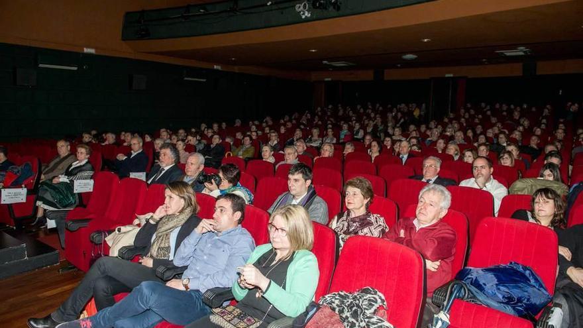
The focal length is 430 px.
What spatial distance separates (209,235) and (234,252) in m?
0.28

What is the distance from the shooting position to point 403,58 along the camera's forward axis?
12.5 m

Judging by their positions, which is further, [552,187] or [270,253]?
[552,187]

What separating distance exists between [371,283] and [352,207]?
858 millimetres

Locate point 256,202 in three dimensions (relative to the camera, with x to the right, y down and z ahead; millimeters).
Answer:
(-338, 374, 4137)

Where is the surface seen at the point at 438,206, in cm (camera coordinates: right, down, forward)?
(86, 25, 248)

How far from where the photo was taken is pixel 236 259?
2.41m

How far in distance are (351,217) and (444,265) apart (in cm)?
70

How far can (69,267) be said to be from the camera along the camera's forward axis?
3816mm

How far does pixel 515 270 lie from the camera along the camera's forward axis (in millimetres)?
2172

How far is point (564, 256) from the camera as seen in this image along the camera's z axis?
97.6 inches

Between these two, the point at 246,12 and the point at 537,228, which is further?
the point at 246,12

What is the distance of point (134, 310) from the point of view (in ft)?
7.54

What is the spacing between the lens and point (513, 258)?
7.83 feet

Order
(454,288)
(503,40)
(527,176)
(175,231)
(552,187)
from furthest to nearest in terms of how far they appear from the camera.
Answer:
(503,40), (527,176), (552,187), (175,231), (454,288)

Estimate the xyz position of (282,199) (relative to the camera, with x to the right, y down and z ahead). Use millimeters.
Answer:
(-74, 289, 3498)

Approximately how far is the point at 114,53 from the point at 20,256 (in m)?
8.67

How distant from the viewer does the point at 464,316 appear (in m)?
2.05

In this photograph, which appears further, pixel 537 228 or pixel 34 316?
pixel 34 316

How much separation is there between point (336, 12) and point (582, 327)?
22.4 feet

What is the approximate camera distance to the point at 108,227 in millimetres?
3613

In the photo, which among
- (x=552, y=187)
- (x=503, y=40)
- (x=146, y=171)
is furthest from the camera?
(x=503, y=40)

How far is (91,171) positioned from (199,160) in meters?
1.73
